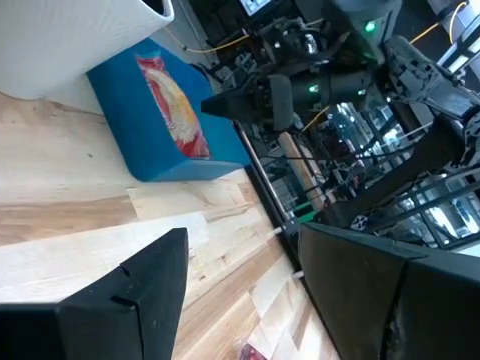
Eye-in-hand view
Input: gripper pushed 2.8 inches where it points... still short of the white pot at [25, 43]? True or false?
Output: True.
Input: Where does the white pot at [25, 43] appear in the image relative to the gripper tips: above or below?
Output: Above.
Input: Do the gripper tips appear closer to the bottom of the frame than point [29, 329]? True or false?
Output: False.
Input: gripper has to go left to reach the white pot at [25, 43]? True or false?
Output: True.
